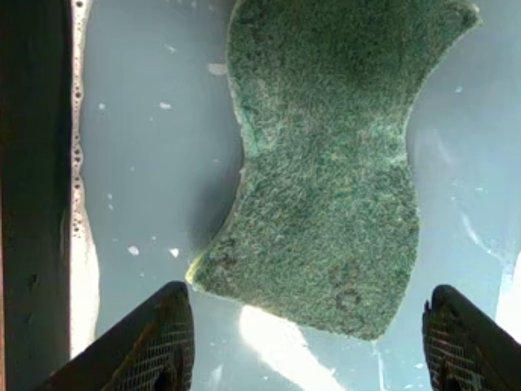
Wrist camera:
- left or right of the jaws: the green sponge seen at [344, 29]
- right
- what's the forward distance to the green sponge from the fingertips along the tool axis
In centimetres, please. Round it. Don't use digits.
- seven centimetres
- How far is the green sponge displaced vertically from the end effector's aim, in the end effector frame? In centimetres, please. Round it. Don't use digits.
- up by four centimetres
